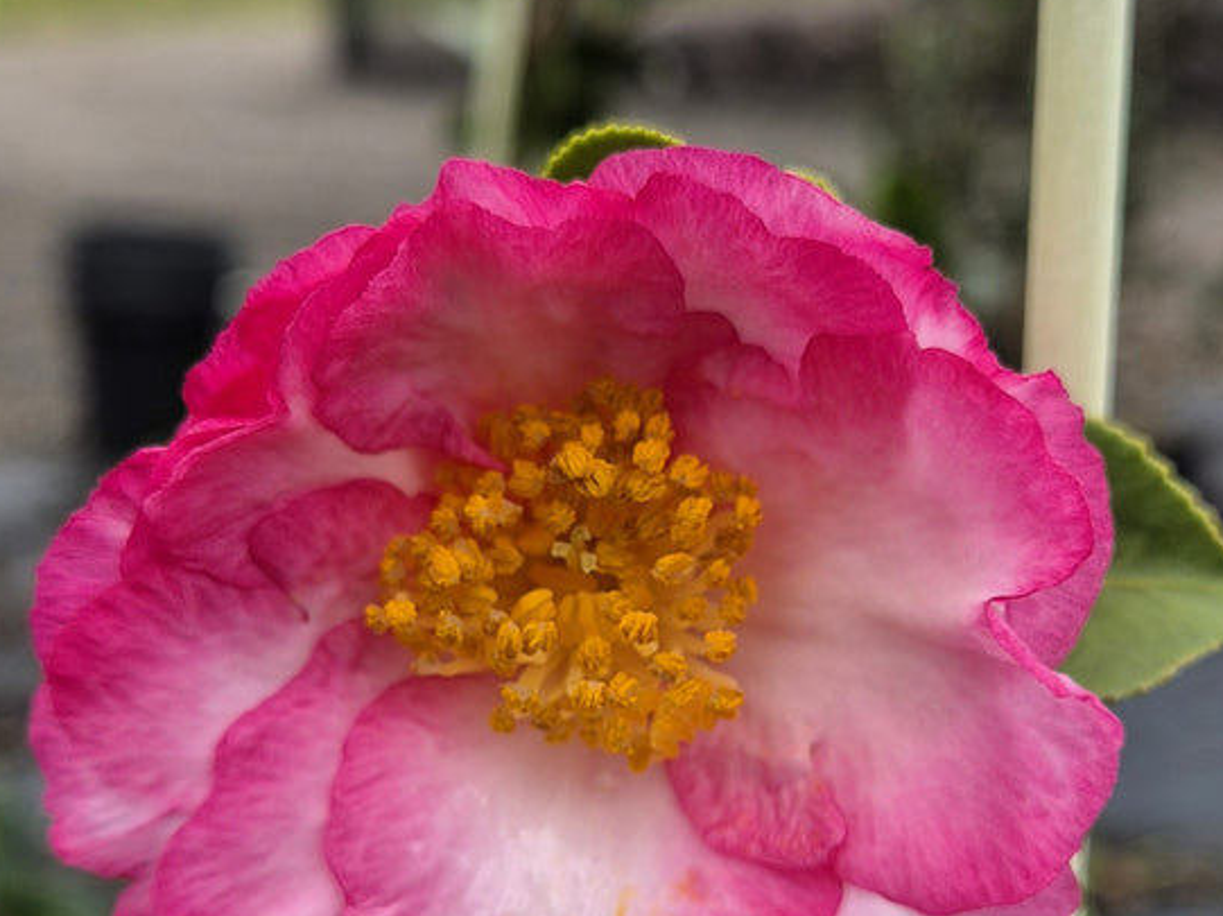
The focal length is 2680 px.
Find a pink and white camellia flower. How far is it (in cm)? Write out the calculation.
Location: (591, 675)
Opposite edges: (62, 840), (1108, 525)
Apparent size = sqrt((1108 - 62)**2 + (840 - 525)**2) = 1092 px
Actual size ~ 7.4 cm
Depth = focal length * actual size / apparent size = 2680 * 7.4 / 1092 = 18.2 cm
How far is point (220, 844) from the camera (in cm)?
18.2
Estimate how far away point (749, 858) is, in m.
0.18
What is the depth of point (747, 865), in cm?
18.3
